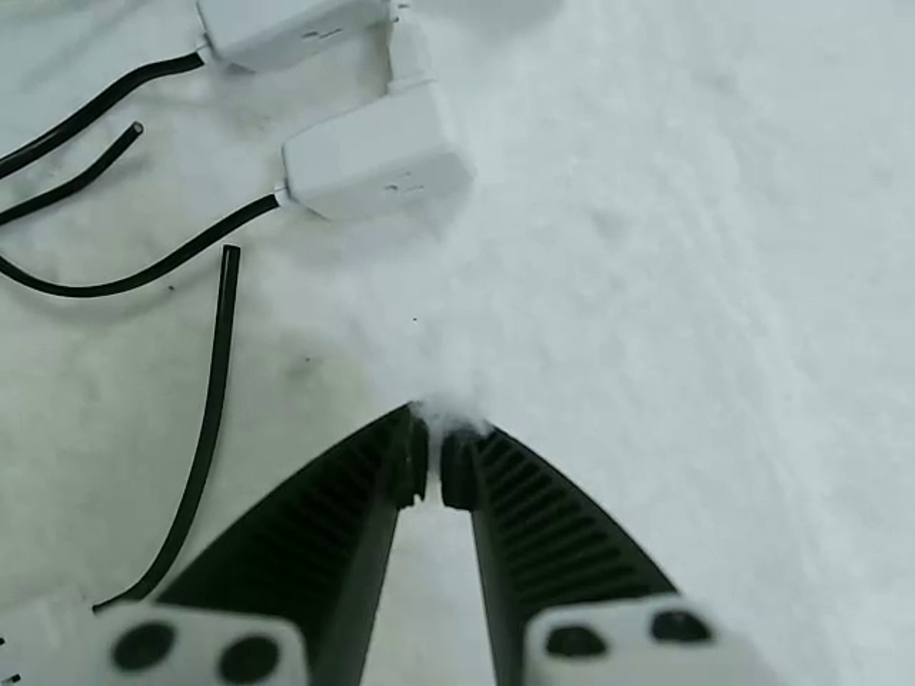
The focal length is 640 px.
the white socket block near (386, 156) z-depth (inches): 7
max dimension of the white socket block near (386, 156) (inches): 2
